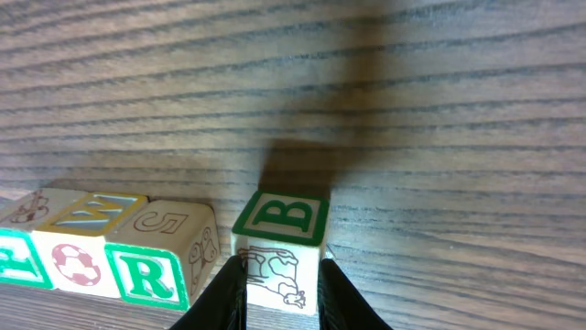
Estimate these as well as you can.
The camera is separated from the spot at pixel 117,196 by 13.2 cm.
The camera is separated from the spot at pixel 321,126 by 10.5 cm.
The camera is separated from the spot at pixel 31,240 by 11.3 cm.
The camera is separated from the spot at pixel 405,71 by 9.3 cm.
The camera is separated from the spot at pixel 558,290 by 11.5 cm.
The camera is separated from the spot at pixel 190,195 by 12.8 cm.
